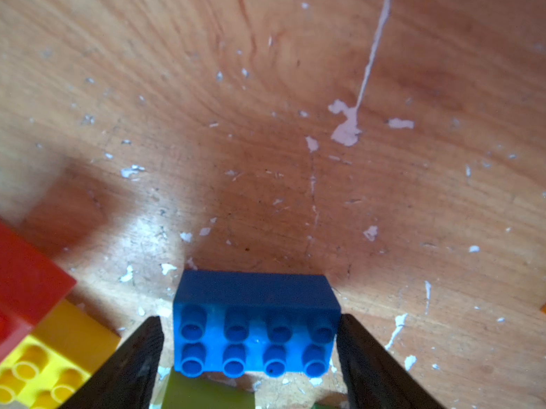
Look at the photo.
| length estimate for the blue studded plastic brick | 62 mm |
| the blue studded plastic brick camera distance | 90 mm |
